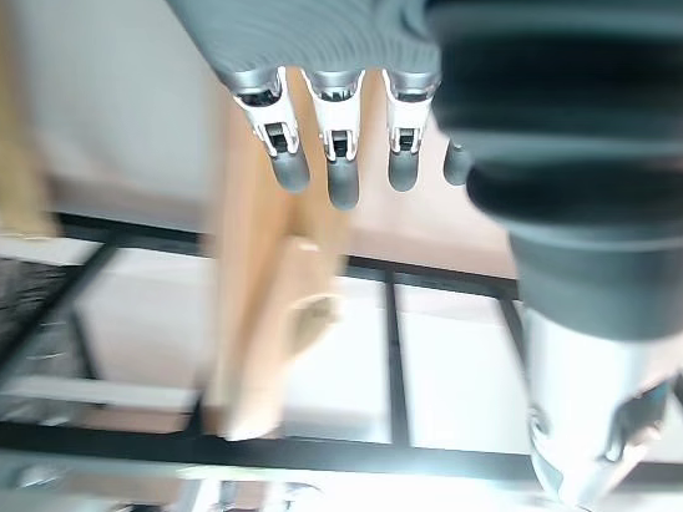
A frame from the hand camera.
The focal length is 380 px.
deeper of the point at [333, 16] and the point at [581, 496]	The point at [581, 496]
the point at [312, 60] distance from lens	8.0 cm
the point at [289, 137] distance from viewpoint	15.1 cm
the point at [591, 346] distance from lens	6.2 cm
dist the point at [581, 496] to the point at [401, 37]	14.9 cm
